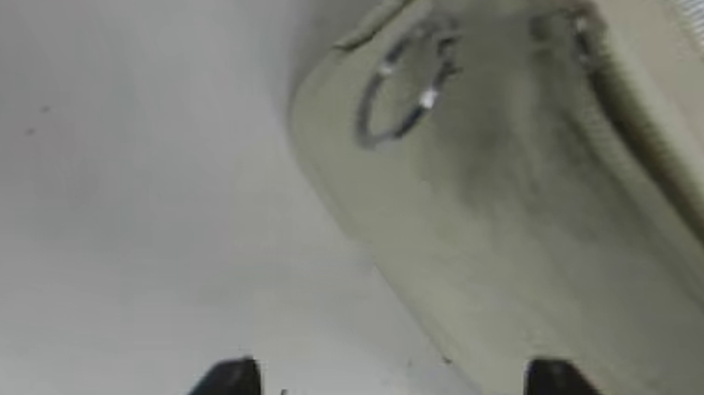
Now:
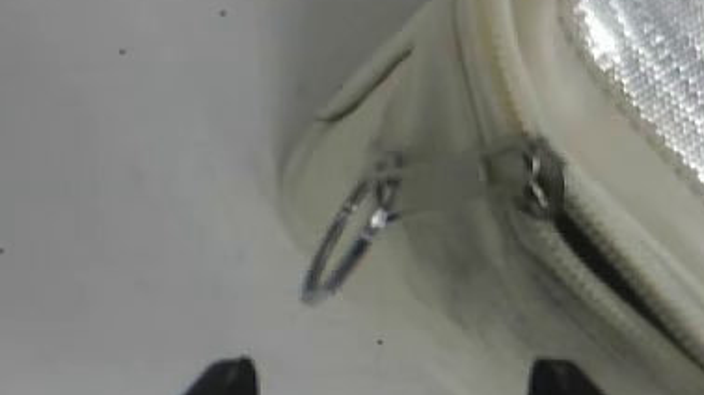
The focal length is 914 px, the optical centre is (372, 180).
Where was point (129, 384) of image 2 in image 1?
[123, 265]
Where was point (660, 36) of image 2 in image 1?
out of view
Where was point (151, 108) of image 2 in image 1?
[179, 13]
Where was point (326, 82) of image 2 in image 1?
[344, 20]
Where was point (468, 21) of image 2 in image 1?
out of view
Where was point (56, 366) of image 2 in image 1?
[57, 235]
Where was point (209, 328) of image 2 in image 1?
[205, 226]
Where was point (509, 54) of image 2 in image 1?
out of view
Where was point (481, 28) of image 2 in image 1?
out of view
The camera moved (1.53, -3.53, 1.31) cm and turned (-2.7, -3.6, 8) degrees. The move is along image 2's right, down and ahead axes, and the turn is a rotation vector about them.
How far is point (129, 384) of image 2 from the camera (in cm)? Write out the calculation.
In image 1: (123, 265)
Lens distortion: small
Corrected for the turn = (123, 265) rotated by (2.7, 3.6, -8) degrees = (195, 250)
Parallax in y = 250 - 384 = -134 px
Pixels from centre = 250 - 180 = 70 px
Depth = (focal length · move down - pixels from centre · move ahead) / parallax = (914 · (-3.53) - 70 · 1.31) / (-134) = (-3226.42 - 91.7) / (-134) = -3318.12 / (-134) = 24.8 cm
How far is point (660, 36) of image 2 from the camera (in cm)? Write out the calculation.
In image 1: out of view, so can't triangulate
Depth by eye ≈ 14.7 cm
